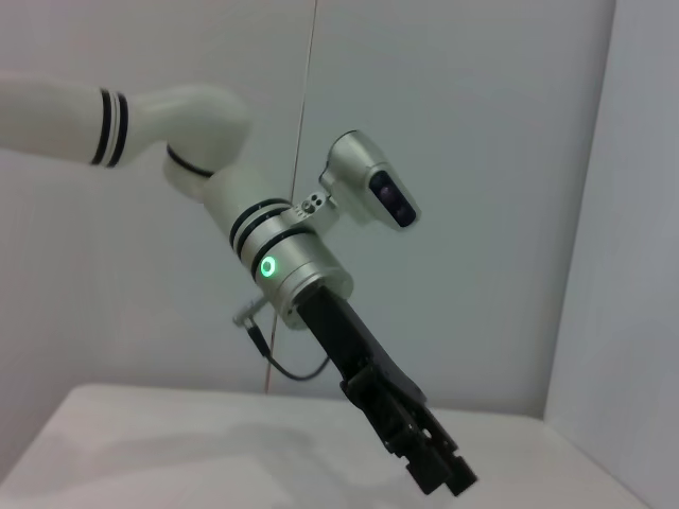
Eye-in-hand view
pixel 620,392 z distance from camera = 72 cm
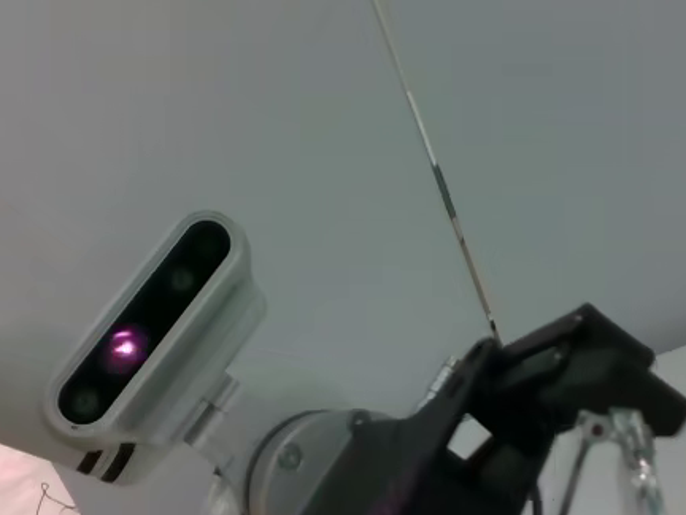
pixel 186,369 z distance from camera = 39 cm
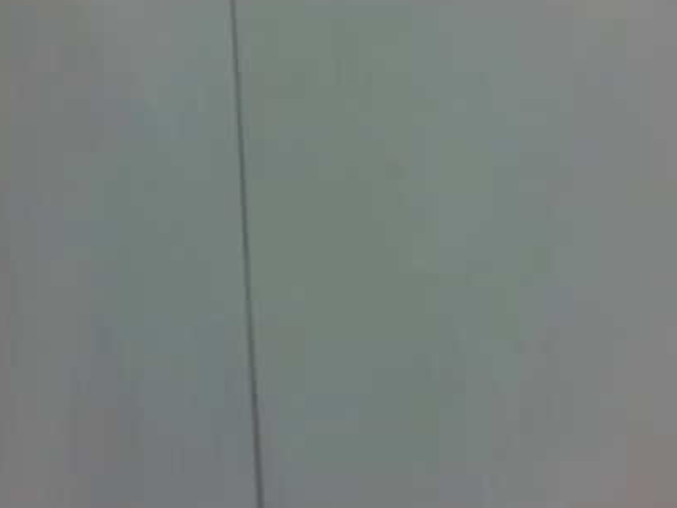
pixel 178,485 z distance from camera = 63 cm
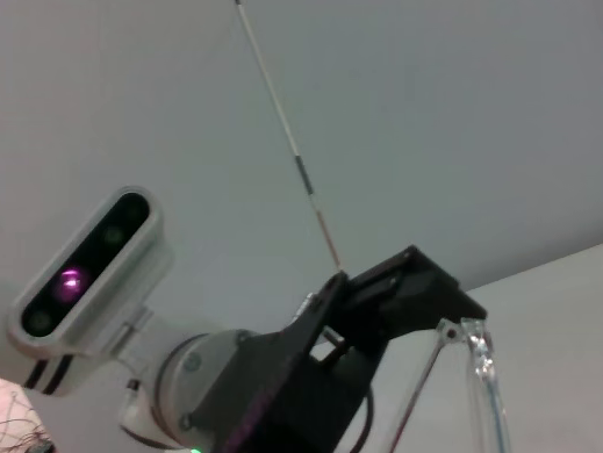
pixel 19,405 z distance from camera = 246 cm
